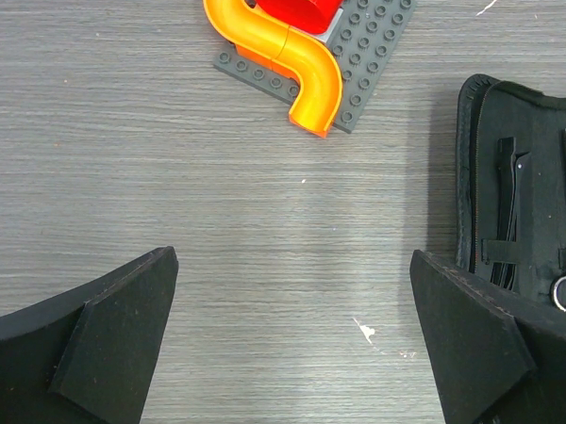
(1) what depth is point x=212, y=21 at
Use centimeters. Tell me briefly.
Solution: The range from the camera to point x=212, y=21 is 31.5 centimeters.
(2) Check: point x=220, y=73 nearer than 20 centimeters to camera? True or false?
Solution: False
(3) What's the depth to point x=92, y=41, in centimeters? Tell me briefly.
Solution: In camera coordinates, point x=92, y=41 has a depth of 35.0 centimeters.
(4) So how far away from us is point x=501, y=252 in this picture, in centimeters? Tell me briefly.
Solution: From where the picture was taken, point x=501, y=252 is about 27.9 centimeters away.
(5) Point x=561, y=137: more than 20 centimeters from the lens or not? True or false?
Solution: True
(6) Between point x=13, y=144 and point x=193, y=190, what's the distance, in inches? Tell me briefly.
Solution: Measured in 3D, the distance from point x=13, y=144 to point x=193, y=190 is 6.1 inches.
